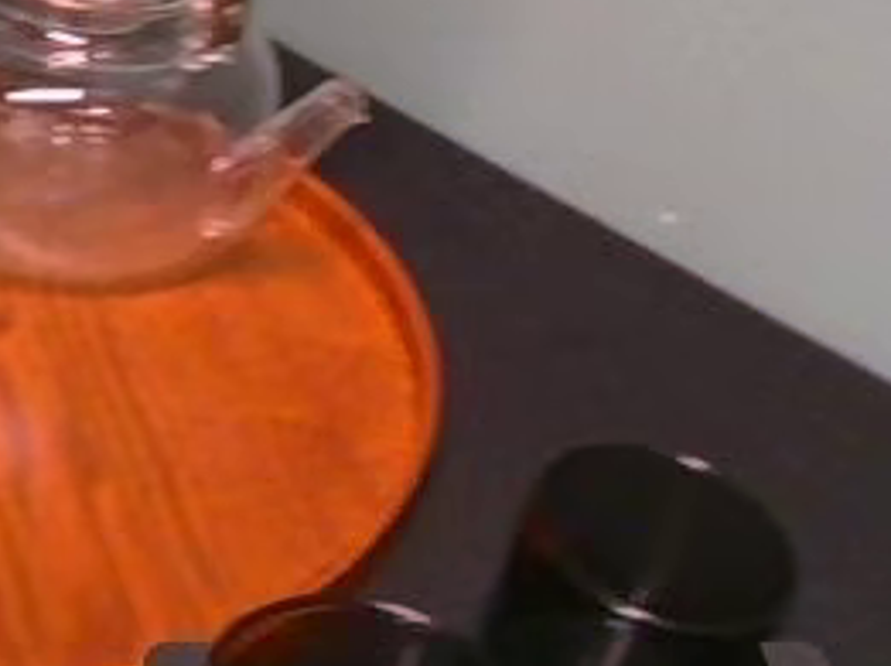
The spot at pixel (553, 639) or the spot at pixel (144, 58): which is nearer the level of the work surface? The spot at pixel (553, 639)
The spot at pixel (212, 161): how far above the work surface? 0.053m
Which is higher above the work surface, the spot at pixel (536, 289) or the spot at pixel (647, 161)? The spot at pixel (647, 161)
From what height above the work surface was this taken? 0.252m
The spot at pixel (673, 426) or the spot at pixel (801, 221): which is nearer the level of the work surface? The spot at pixel (673, 426)
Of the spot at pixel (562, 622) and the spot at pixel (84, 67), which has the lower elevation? The spot at pixel (562, 622)
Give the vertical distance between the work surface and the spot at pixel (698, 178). 0.032m
